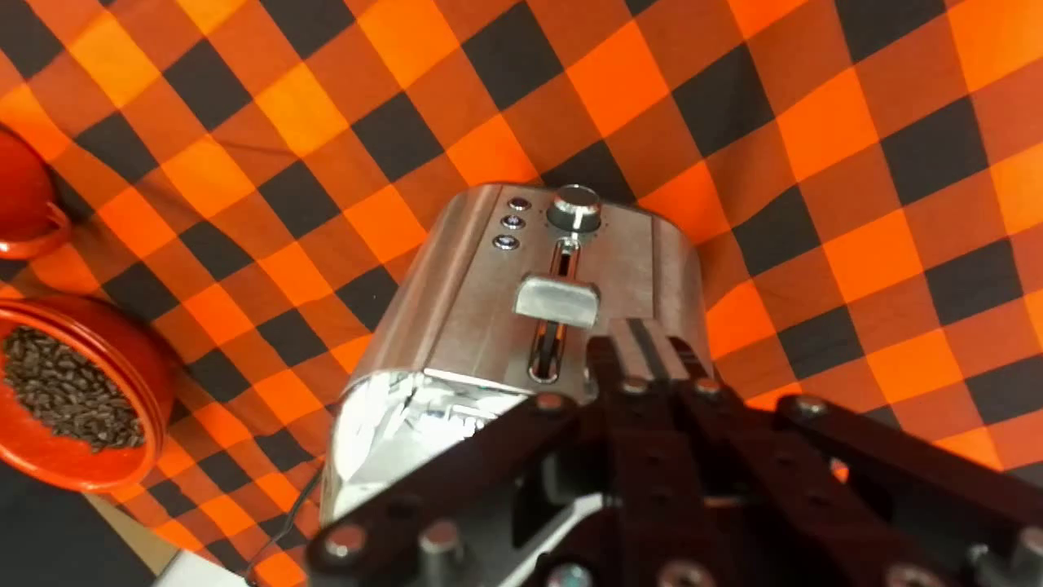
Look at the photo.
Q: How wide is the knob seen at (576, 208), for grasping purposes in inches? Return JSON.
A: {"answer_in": 1.0}
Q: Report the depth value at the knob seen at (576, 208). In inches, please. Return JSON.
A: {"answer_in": 11.0}
